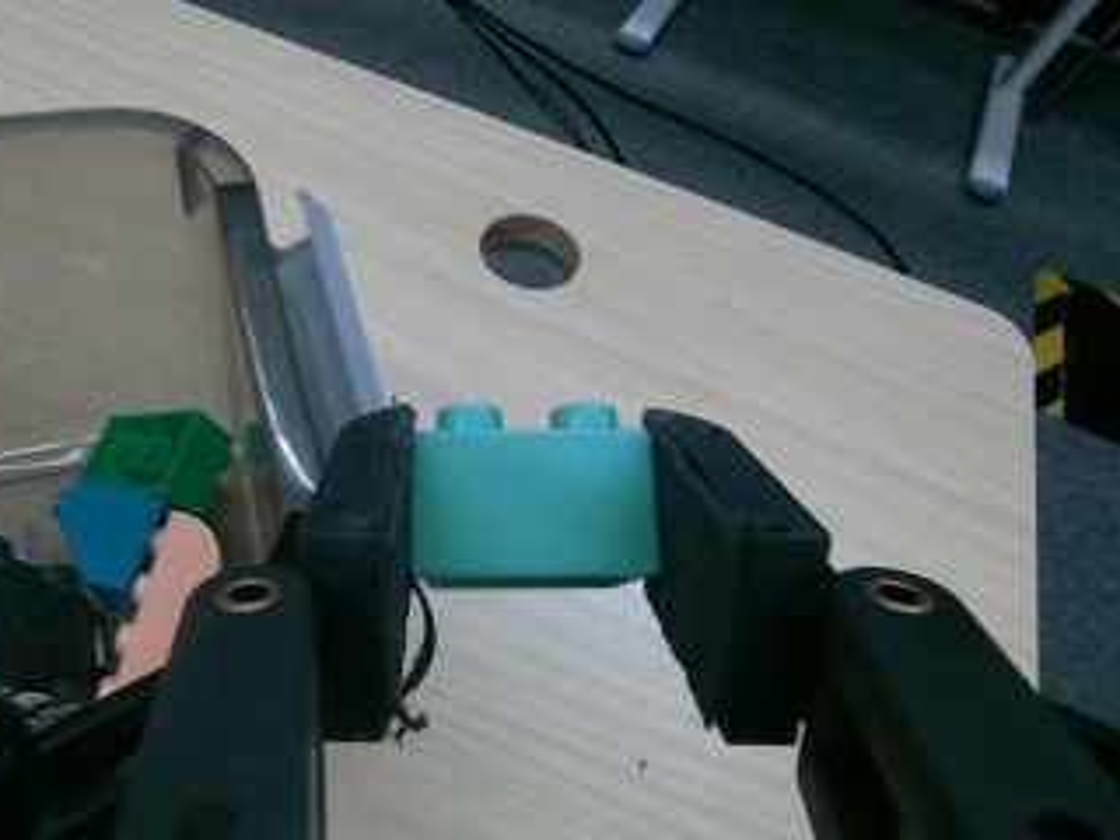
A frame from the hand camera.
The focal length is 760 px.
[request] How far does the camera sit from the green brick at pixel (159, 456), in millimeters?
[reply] About 255 mm.
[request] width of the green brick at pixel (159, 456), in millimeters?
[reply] About 30 mm.
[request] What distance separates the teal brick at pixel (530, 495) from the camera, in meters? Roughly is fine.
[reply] About 0.09 m.
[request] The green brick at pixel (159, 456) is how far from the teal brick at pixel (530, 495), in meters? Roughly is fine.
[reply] About 0.20 m.
